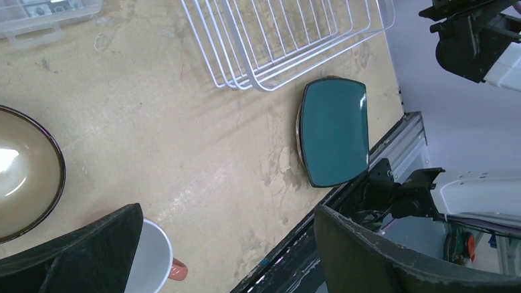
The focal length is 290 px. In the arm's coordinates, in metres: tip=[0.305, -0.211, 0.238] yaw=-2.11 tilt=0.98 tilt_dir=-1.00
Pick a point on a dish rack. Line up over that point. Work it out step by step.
Dish rack: at (267, 39)
Spot straight below the gripper: (126, 182)
Error right in the picture: about 0.206 m
Error up in the picture: about 0.215 m
Picture right, in the arm's axes = (cos(yaw), sin(yaw)) = (cos(-2.11), sin(-2.11)) = (-0.513, -0.858)
Picture up, in the arm's axes = (-sin(yaw), cos(yaw)) = (0.858, -0.513)
Move = error right * picture right + error up * picture up = 0.206 * (-0.513, -0.858) + 0.215 * (0.858, -0.513) = (0.079, -0.287) m
Target = tip + move = (0.305, -0.211) + (0.079, -0.287) = (0.384, -0.498) m
Length of the move = sqrt(0.079^2 + (-0.287)^2) = 0.298 m
Already lined up (within 0.02 m)? 0.298 >= 0.02, so no
